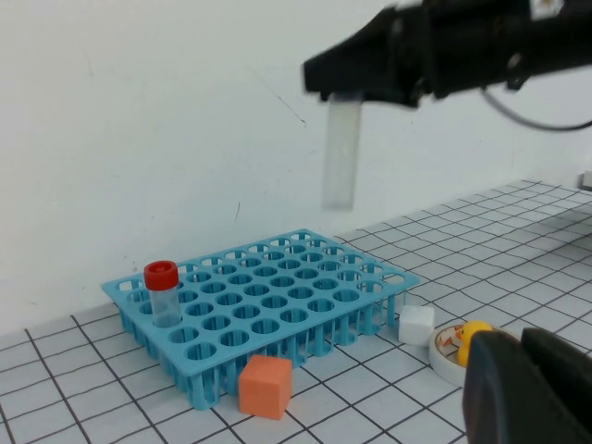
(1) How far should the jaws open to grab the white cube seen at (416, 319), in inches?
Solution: 1.4 in
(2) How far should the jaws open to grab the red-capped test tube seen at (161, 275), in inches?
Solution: 0.9 in
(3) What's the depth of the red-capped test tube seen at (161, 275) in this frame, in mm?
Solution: 491 mm
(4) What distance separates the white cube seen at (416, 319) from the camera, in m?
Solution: 0.589 m
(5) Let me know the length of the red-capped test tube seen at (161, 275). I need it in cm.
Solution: 5.9 cm
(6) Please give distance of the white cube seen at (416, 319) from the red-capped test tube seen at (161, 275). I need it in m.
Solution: 0.267 m
